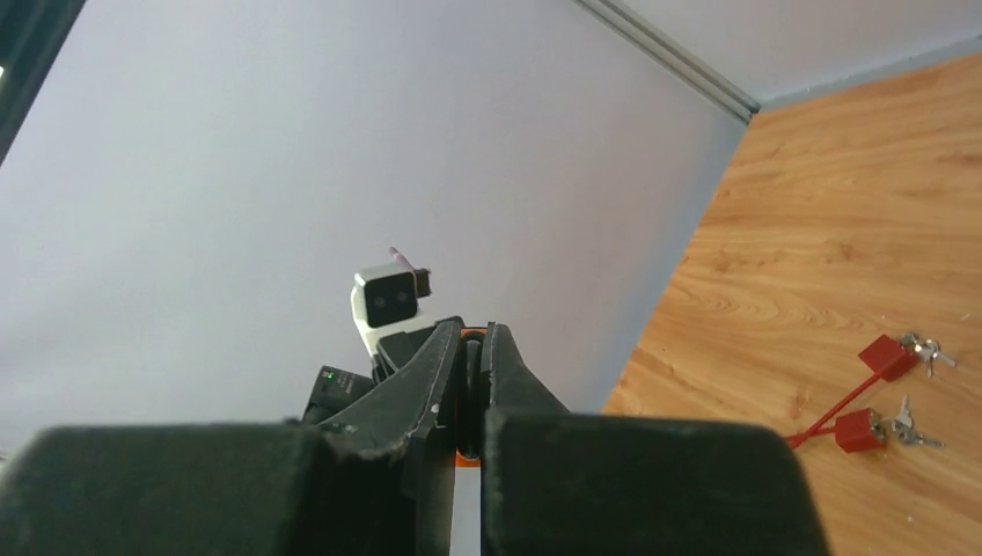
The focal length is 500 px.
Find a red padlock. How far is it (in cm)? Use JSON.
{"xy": [860, 434], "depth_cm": 42.3}
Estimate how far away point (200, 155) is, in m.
0.707
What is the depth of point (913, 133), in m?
0.544
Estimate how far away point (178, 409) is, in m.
0.739
